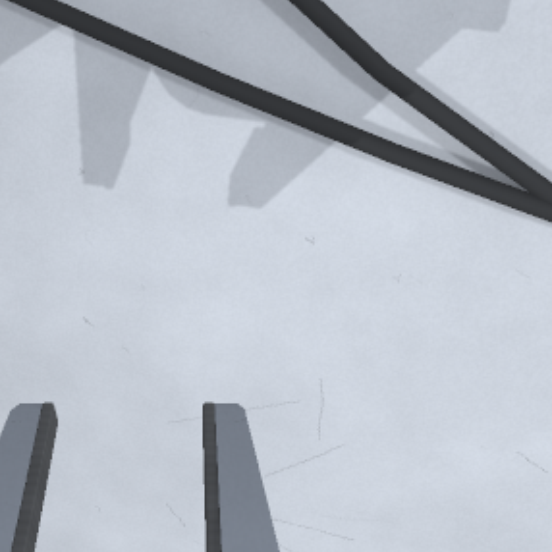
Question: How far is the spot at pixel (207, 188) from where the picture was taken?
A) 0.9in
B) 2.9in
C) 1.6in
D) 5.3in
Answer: D)

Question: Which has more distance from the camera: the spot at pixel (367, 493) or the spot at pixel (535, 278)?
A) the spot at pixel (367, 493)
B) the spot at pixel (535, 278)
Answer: A)

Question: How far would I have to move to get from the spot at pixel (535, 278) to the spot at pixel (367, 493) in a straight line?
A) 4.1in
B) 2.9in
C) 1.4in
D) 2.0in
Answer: B)

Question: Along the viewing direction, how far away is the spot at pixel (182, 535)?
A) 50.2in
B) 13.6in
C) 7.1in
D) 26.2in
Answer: C)

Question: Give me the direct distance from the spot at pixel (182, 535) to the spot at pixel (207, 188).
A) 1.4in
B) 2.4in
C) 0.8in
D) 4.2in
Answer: D)

